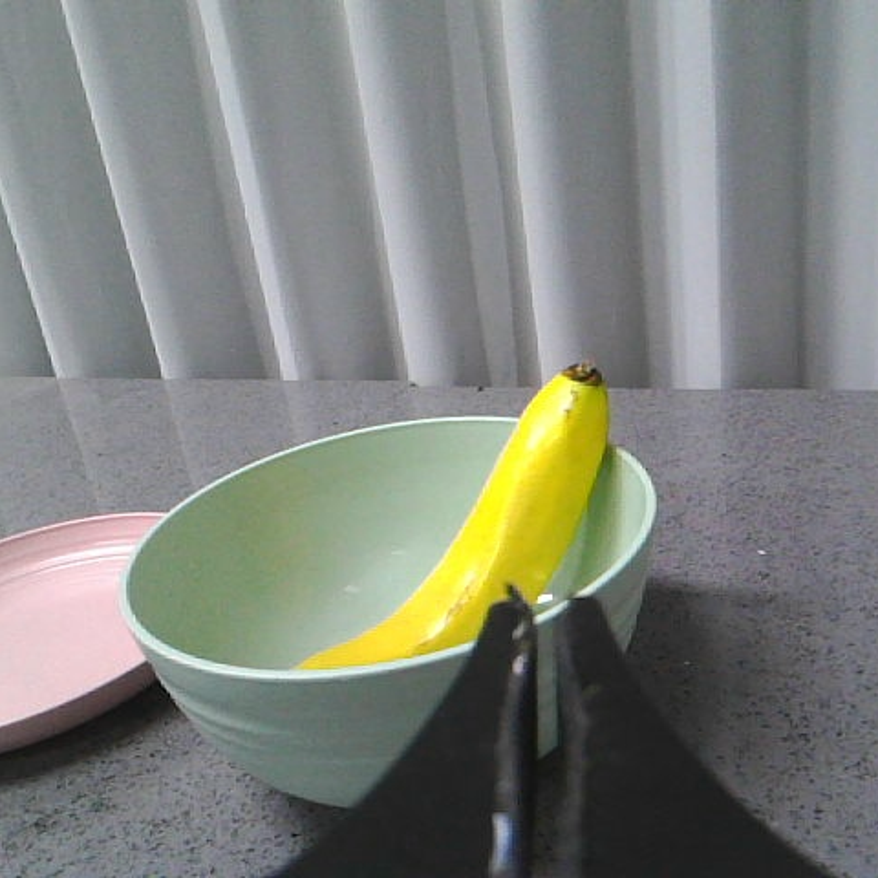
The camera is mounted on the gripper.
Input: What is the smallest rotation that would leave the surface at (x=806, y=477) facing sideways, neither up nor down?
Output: approximately 90 degrees
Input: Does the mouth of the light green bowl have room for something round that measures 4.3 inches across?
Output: yes
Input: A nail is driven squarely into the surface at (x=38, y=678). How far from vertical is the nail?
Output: approximately 1 degree
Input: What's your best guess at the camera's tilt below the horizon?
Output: approximately 21 degrees
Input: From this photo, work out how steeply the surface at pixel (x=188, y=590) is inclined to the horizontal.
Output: approximately 72 degrees
